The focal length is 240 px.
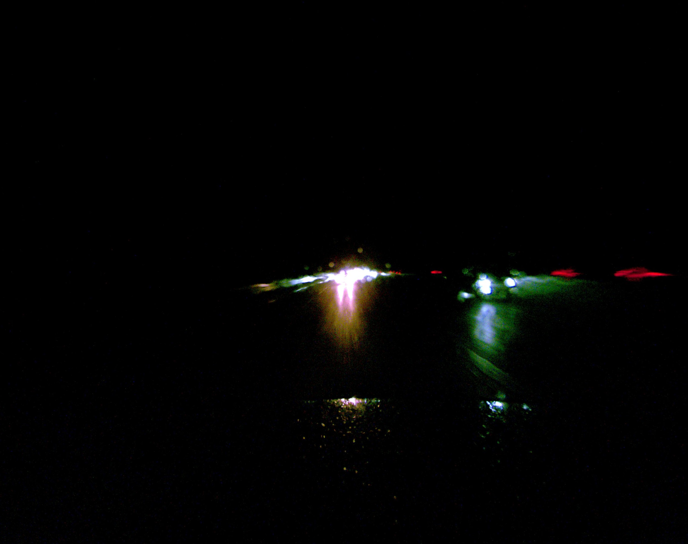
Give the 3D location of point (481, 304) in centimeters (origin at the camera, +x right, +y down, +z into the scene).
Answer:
(614, 133, 1092)

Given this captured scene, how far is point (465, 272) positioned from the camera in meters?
15.1

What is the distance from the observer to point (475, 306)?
1026 centimetres

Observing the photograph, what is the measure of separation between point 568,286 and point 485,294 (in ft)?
21.1

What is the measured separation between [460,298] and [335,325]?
8577mm

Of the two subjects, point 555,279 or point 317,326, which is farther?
point 555,279

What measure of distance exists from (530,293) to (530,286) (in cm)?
542

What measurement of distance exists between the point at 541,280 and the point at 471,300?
401 inches

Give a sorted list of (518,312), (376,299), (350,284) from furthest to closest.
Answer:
(350,284) → (376,299) → (518,312)

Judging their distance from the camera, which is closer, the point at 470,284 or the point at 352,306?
the point at 352,306

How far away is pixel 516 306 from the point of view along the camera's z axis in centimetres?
986

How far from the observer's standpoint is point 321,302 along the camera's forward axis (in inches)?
522

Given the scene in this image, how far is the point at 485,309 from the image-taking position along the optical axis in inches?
379

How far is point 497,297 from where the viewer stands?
42.1 ft

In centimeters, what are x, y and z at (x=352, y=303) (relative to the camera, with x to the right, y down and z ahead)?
(34, 148, 1249)

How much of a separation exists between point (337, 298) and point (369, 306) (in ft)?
14.1

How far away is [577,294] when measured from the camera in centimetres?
1319

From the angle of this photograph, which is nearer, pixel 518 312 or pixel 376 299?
pixel 518 312

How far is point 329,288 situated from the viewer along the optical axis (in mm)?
23464

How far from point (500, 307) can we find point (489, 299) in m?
2.53

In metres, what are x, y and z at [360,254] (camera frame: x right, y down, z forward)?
(0.20, -0.27, 3.28)

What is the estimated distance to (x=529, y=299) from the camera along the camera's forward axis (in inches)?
465

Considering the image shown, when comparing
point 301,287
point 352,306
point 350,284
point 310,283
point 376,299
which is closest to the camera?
point 352,306
